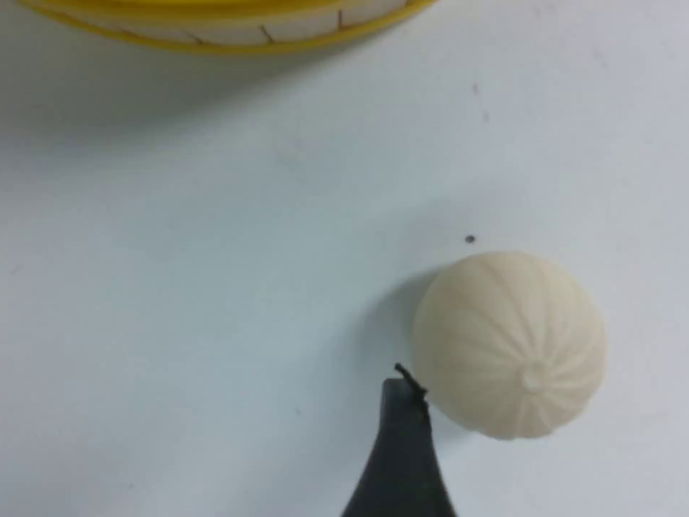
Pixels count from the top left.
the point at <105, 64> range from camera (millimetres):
194
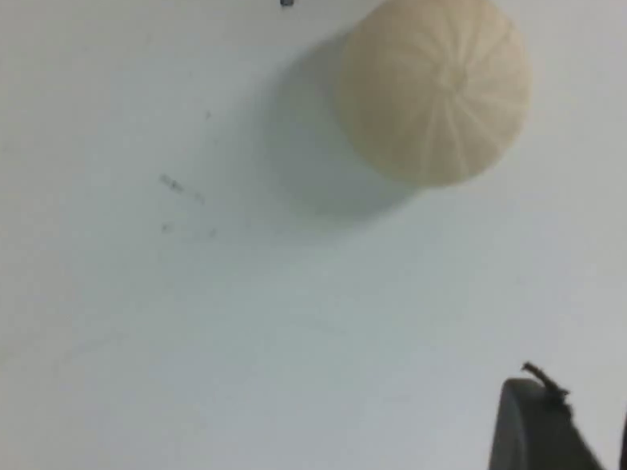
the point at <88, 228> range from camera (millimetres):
222
